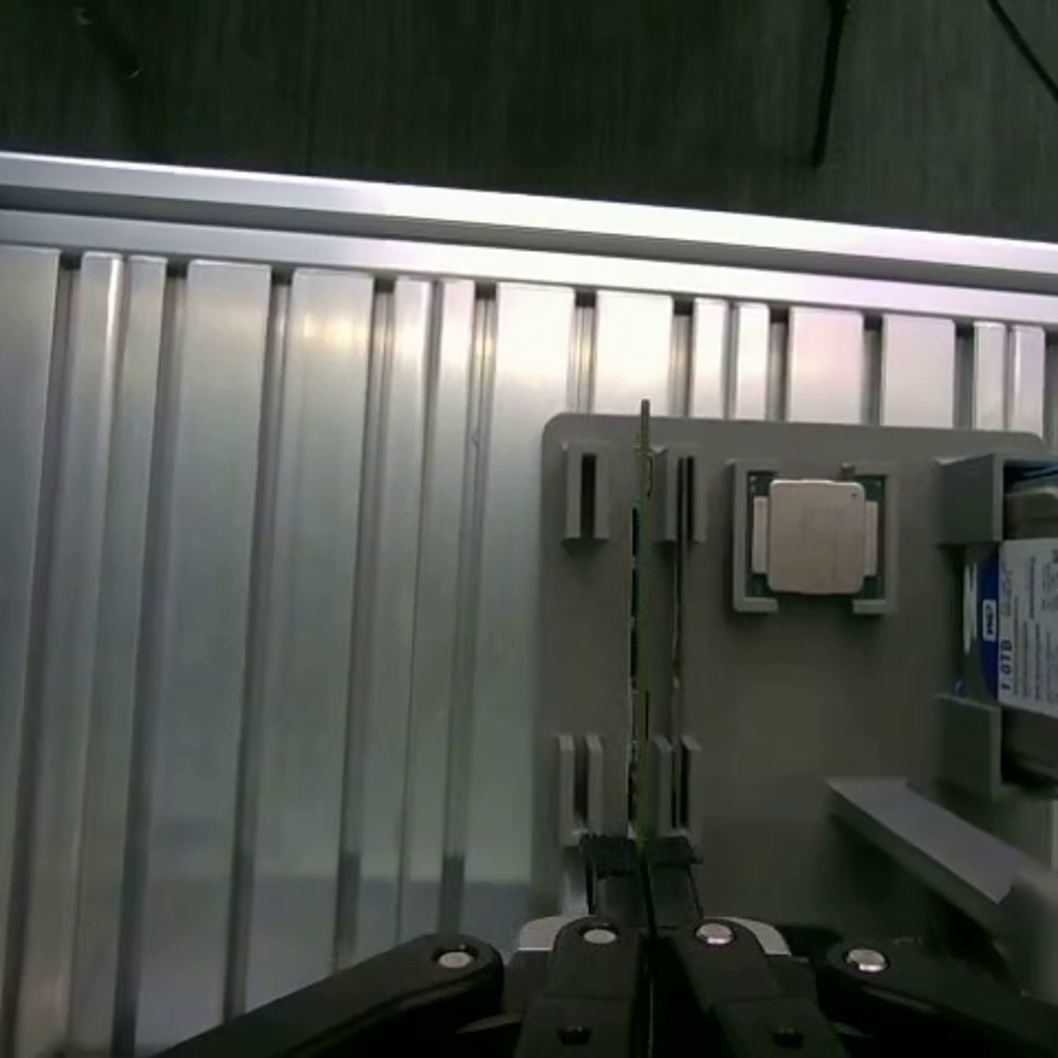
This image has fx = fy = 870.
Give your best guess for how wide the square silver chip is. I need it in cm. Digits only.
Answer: 4
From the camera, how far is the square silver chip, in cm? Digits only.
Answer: 33
